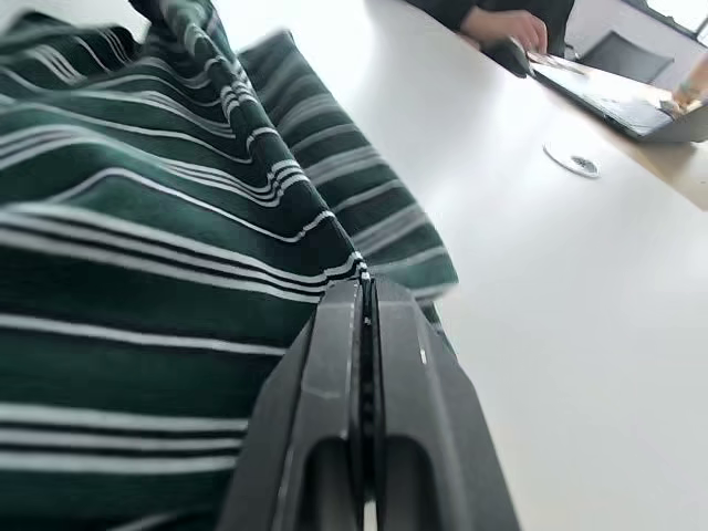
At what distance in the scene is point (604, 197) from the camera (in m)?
0.29

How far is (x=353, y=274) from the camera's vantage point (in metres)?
0.10

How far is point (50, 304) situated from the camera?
7.3cm

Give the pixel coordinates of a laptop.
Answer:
[620,94]

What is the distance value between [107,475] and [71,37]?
18.6cm

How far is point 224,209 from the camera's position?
10.8 cm

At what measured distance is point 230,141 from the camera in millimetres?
137

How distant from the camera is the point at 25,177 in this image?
8.5 cm

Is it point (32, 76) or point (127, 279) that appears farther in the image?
point (32, 76)

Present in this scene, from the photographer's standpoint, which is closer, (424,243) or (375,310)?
(375,310)

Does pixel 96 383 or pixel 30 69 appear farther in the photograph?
pixel 30 69

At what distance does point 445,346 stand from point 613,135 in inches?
23.74

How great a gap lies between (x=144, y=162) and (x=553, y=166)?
0.32m

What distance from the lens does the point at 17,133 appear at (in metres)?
0.09

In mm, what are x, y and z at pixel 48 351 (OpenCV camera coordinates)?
(-64, 15, 69)

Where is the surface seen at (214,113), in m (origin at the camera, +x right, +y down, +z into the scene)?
(-0.062, -0.071, 0.144)

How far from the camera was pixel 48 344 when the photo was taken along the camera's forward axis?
0.228 feet
